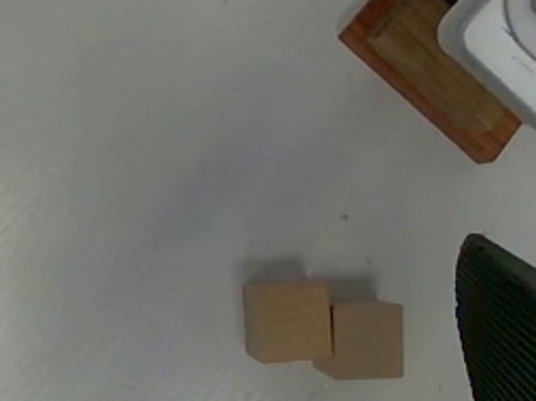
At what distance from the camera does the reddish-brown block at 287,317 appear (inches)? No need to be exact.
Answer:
13 in
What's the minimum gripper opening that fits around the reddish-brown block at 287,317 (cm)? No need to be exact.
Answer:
3 cm
